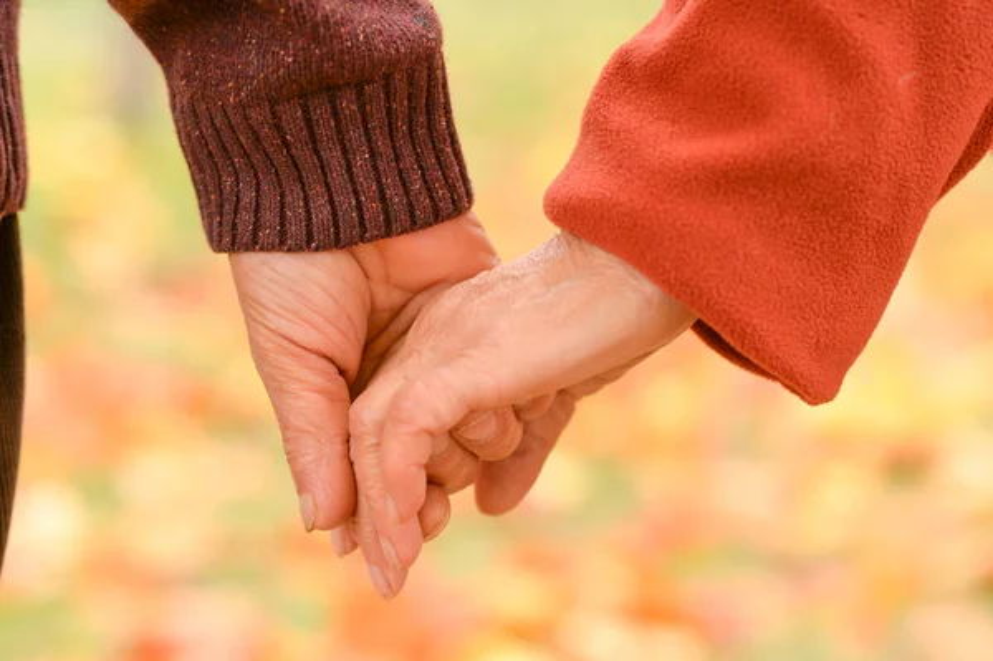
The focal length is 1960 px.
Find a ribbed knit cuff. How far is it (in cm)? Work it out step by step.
Position in the image: (328, 164)
Edges: (196, 181), (457, 148)
Span in pixels = sqrt((457 - 196)**2 + (181 - 148)**2) = 263 px
Physical span ~ 10.0 cm
Distance = focal length * physical span / span in pixels = 1960 * 10.0 / 263 = 74.5 cm
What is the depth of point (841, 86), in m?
0.632
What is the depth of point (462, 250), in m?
0.782
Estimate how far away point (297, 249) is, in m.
0.745
